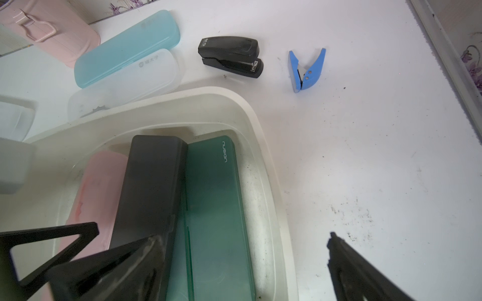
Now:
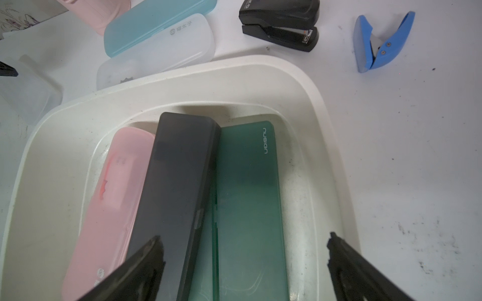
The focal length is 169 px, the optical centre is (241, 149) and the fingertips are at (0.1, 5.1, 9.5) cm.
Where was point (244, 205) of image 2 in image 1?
[211, 207]
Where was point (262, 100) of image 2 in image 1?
[220, 119]
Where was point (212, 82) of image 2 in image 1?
[176, 108]
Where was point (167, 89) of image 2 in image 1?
[137, 116]
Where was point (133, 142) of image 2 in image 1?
[107, 164]
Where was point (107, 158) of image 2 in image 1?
[82, 182]
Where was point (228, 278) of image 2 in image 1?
[200, 272]
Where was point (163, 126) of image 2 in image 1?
[135, 147]
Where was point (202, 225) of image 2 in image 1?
[175, 229]
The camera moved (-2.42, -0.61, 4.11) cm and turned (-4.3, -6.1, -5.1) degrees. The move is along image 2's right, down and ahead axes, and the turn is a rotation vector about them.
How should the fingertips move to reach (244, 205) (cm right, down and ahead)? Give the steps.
In image 1: (211, 207)
Lens distortion: small
Without the rotation = (211, 207) rotated by (4.3, 6.1, 5.1) degrees = (225, 190)
Parallax in x = 225 - 244 = -19 px
Pixels from centre = 225 - 241 = -16 px
Depth = (focal length * move right - pixels from centre * move ahead) / parallax = (169 * (-2.42) - (-16) * 4.11) / (-19) = (-408.98 - (-65.76)) / (-19) = -343.22 / (-19) = 18.1 cm
Right of the camera ≈ 0.3 cm
Down from the camera ≈ 5.5 cm
Offset = (right, down, depth) - fingertips = (0.3, 5.5, 18.1) - (0.1, 5.1, 9.5) = (0.2, 0.4, 8.6) cm
Would the fingertips close on that exact spot? no
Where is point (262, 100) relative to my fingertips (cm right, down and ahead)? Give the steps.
In image 1: (220, 119)
Lens distortion: small
Without the rotation = (220, 119) rotated by (4.3, 6.1, 5.1) degrees = (241, 105)
Parallax in x = 241 - 262 = -21 px
Pixels from centre = 241 - 241 = 0 px
Depth = (focal length * move right - pixels from centre * move ahead) / parallax = (169 * (-2.42) - 0 * 4.11) / (-21) = (-408.98 - 0) / (-21) = -408.98 / (-21) = 19.5 cm
Right of the camera ≈ 2.4 cm
Down from the camera ≈ -5.2 cm
Offset = (right, down, depth) - fingertips = (2.4, -5.2, 19.5) - (0.1, 5.1, 9.5) = (2.3, -10.3, 10.0) cm
Would the fingertips close on that exact spot? no
